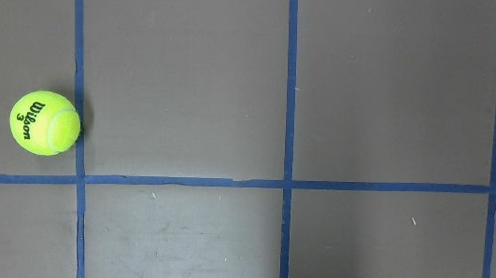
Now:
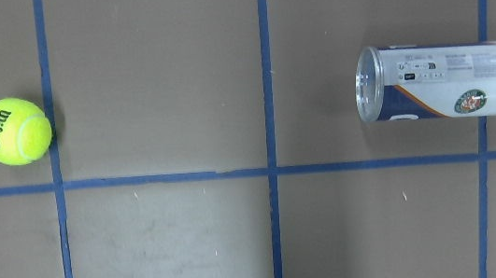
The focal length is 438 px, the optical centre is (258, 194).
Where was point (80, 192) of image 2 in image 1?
[101, 187]
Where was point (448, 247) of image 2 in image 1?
[453, 275]
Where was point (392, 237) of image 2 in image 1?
[399, 260]
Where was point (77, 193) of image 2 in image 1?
[98, 188]
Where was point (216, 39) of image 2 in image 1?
[246, 54]
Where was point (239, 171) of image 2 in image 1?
[256, 181]
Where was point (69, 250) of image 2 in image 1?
[83, 242]
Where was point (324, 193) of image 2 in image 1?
[336, 211]
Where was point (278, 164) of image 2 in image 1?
[294, 178]
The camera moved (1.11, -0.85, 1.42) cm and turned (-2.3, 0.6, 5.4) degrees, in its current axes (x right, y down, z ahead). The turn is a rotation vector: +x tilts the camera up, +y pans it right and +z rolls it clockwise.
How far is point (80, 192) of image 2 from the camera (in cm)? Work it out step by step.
Same point in image 1: (101, 187)
Lens distortion: small
Corrected for the turn = (101, 187) rotated by (2.3, -0.6, -5.4) degrees = (95, 184)
Disparity in x = 95 - 80 = 15 px
Pixels from centre = 95 - 258 = -163 px
Depth = (focal length * move right - pixels from centre * move ahead) / disparity = (438 * 1.11 - (-163) * 1.42) / 15 = (486.18 - (-231.46)) / 15 = 717.64 / 15 = 47.8 cm
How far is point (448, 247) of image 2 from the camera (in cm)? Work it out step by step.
Same point in image 1: (453, 275)
Lens distortion: small
Corrected for the turn = (453, 275) rotated by (2.3, -0.6, -5.4) degrees = (452, 238)
Disparity in y = 238 - 247 = -9 px, too small to triangulate
Depth ~ 50.8 cm
